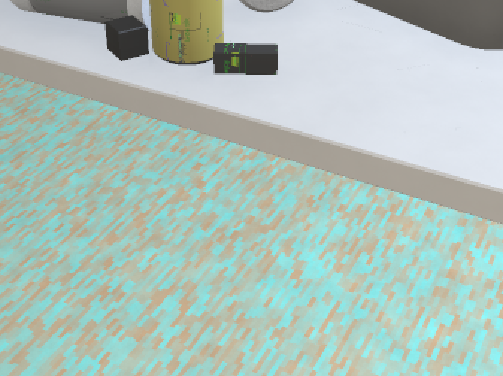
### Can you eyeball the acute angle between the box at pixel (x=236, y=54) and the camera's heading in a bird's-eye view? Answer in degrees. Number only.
90

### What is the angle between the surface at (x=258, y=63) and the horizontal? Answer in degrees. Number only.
90

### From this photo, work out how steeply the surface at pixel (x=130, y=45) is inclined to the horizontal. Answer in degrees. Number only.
90

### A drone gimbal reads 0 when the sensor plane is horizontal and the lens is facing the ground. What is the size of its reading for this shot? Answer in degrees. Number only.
53

